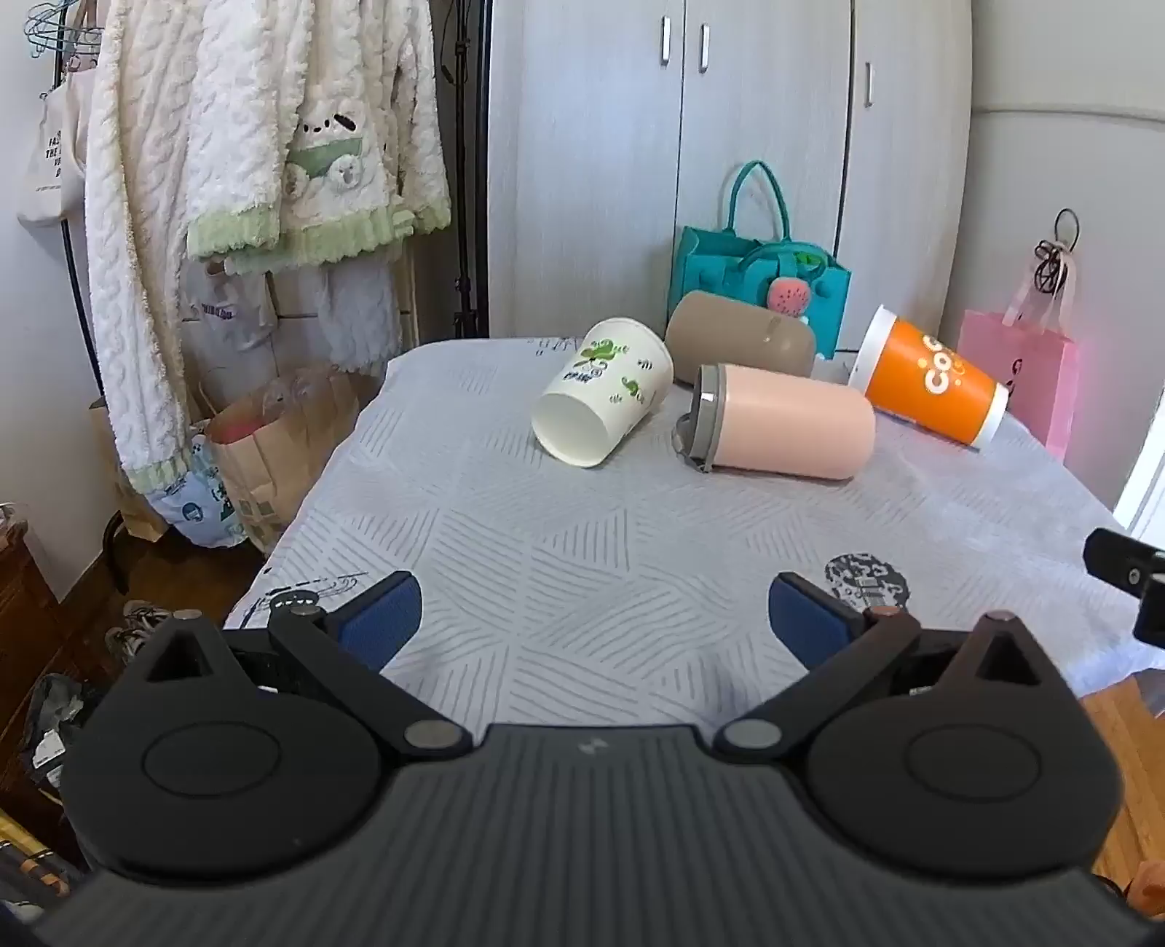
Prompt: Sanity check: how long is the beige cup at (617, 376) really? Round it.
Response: 10 cm

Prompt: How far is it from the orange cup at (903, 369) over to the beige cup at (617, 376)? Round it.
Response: 25 cm

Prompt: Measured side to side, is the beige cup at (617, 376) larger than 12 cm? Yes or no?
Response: no

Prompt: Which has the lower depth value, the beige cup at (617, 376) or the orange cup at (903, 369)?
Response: the beige cup

